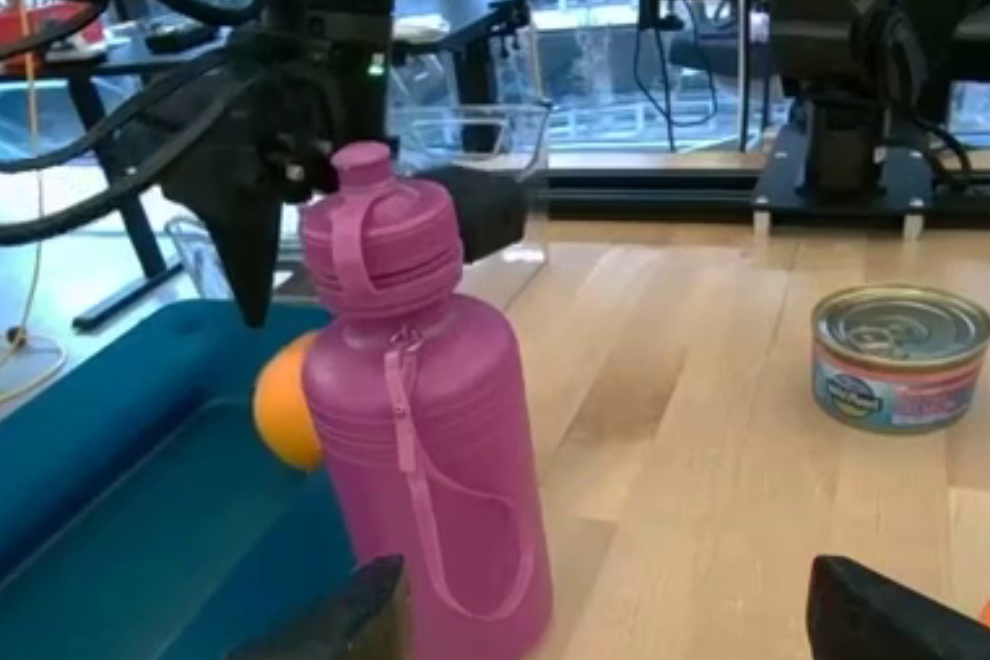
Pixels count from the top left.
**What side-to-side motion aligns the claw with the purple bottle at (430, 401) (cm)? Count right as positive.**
-3.9

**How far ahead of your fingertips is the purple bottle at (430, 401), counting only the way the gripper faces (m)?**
0.148

